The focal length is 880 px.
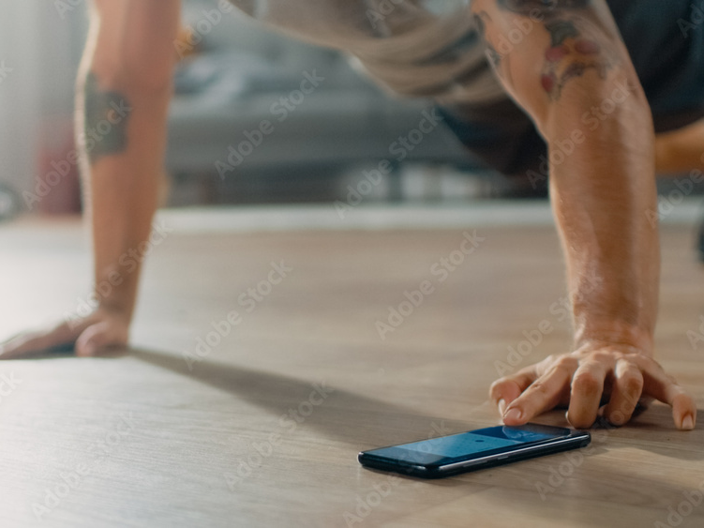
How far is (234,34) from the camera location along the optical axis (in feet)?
15.8

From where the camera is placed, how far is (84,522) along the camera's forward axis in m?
0.48

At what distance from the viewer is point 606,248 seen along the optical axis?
74 cm

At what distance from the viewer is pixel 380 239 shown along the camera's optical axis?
3.05 meters

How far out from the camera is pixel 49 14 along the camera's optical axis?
5232 millimetres

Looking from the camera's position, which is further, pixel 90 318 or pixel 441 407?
pixel 90 318

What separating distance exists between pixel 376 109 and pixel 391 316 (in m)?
3.05

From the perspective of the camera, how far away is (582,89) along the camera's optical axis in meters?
0.76

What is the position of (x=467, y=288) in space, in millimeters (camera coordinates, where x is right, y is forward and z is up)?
(225, 1720, -48)

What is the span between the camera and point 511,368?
945mm

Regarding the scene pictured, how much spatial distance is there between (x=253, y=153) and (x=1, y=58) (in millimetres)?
2037

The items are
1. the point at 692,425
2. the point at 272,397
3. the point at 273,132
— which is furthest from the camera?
the point at 273,132

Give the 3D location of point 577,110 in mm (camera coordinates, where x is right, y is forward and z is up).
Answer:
(194, 760, 132)

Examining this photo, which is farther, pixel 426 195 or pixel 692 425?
pixel 426 195

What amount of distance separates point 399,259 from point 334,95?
217 cm

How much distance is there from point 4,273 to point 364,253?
3.23 ft

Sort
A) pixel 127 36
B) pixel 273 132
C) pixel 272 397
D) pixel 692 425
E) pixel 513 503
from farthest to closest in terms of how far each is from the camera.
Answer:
pixel 273 132, pixel 127 36, pixel 272 397, pixel 692 425, pixel 513 503

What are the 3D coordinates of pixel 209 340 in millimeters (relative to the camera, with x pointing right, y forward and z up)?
(-190, 1159, -102)

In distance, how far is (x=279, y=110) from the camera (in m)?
4.18

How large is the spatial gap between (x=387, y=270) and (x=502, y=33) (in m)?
1.27

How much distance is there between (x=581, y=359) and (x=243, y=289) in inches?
44.0

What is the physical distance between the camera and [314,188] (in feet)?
14.9

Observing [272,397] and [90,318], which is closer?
[272,397]
